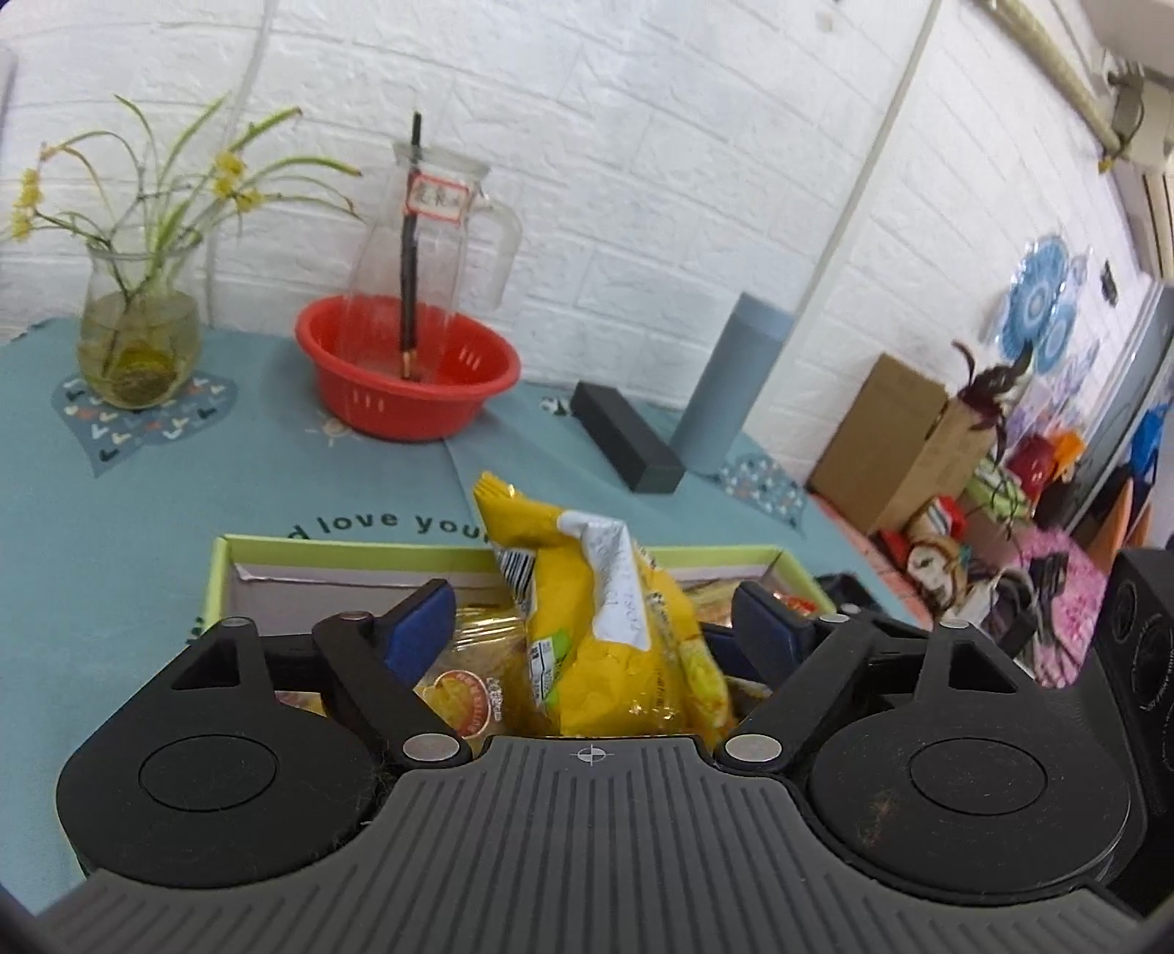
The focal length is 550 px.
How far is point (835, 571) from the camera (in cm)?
49.0
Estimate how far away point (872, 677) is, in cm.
8.5
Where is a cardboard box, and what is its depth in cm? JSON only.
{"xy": [907, 445], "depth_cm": 72.9}
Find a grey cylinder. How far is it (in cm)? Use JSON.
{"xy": [756, 332], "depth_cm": 48.8}
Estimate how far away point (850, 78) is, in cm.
48.4
